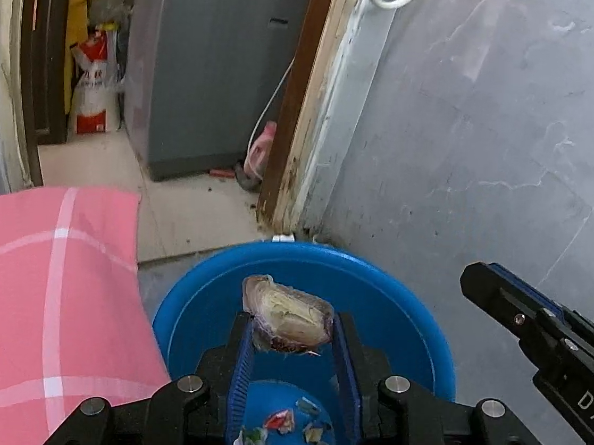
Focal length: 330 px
[request] I need the onion scrap at the blue tub at <411, 306>. Do I move it left or right in the picture?
[reply] Right.
[request] From the camera's point of view, does the onion scrap need to move closer or farther to get to the blue tub at <411, 306>?
[reply] Farther.
[request] If the gripper fingers can only open to 6.8 centimetres, is the onion scrap too wide to fit between them? (yes/no)
[reply] No.
